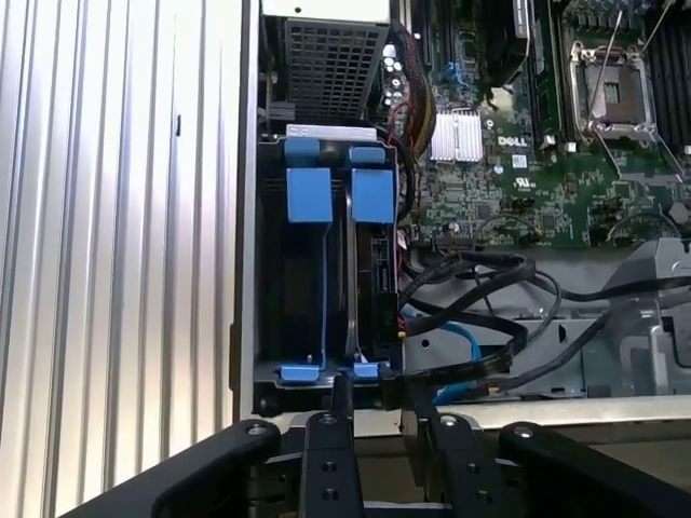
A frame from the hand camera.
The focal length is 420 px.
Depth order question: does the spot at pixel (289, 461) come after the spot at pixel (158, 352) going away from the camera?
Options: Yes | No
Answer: No
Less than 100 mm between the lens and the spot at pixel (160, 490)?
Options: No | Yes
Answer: Yes
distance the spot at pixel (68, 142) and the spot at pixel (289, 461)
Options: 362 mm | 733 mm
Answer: 362 mm
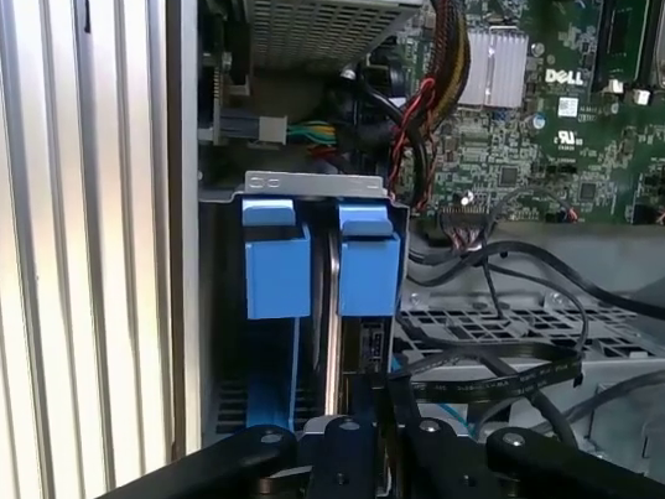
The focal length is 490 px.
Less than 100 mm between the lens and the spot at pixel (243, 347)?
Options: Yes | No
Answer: No
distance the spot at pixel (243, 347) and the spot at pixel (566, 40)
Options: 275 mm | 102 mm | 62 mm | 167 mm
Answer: 275 mm
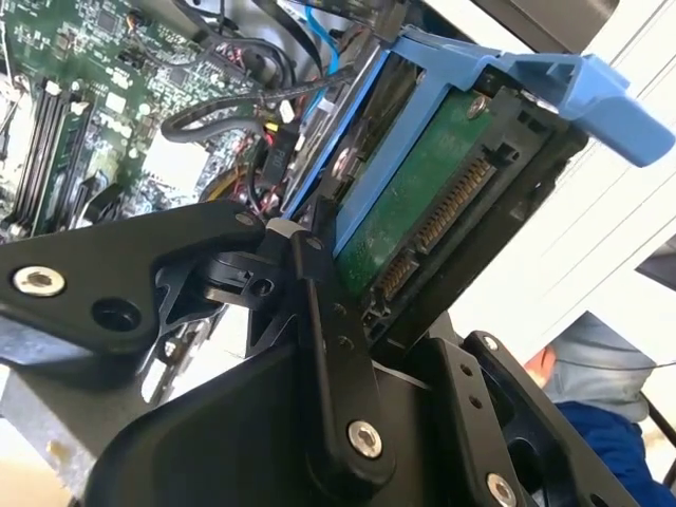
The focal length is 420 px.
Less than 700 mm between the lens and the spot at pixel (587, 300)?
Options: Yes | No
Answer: Yes
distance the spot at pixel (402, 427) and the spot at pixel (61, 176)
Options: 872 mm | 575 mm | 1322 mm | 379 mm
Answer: 379 mm
